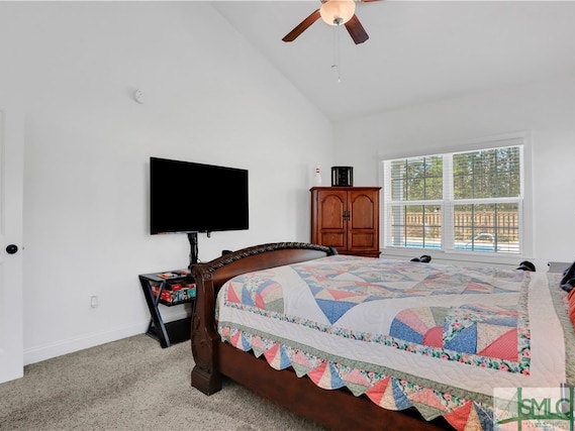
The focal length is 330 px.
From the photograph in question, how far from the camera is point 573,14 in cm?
299

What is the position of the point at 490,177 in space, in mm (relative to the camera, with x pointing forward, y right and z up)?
(4201, 2516, 477)

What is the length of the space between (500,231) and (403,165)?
1.49 meters

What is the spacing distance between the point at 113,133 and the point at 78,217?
801 mm

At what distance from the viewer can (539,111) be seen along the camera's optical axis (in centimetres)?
381

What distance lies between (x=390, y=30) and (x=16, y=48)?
3.38 meters

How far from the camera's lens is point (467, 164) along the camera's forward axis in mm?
4352

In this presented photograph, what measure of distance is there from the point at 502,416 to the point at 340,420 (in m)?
0.64

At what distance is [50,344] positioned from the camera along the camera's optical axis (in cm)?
249

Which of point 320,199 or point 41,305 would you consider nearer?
point 41,305

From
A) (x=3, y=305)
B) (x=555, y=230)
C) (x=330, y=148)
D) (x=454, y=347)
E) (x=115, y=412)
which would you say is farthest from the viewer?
(x=330, y=148)

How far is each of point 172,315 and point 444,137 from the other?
400 centimetres

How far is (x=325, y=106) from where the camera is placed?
509 cm

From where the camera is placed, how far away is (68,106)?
103 inches

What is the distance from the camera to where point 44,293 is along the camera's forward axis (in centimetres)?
248

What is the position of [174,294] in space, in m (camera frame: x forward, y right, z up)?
(2.79, -0.97, -0.68)

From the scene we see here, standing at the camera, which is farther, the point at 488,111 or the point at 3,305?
the point at 488,111

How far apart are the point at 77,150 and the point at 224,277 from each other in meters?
1.74

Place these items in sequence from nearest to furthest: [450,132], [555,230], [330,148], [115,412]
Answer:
1. [115,412]
2. [555,230]
3. [450,132]
4. [330,148]

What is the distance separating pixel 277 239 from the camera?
451cm

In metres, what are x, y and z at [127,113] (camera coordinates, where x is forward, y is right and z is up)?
(2.99, -1.48, 0.94)

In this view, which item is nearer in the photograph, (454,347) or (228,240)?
(454,347)

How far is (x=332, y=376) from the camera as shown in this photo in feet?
4.83
